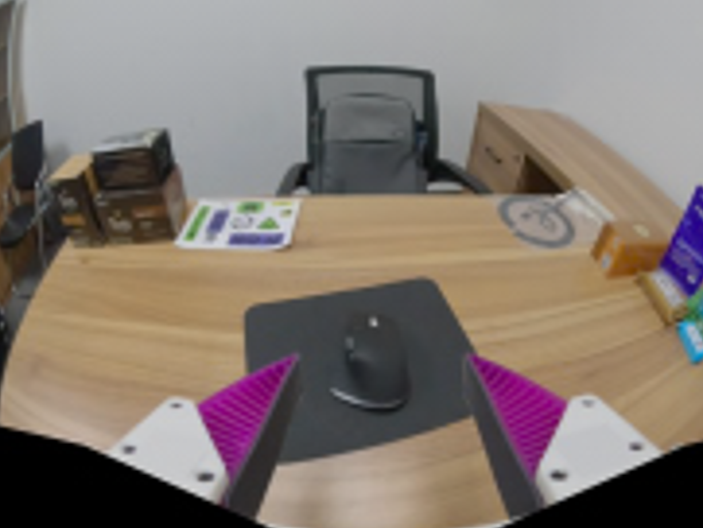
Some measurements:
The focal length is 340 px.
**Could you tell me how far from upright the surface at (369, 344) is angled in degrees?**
82

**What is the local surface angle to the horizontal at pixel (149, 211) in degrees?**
88

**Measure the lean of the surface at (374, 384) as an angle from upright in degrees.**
63

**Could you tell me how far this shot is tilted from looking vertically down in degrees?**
47

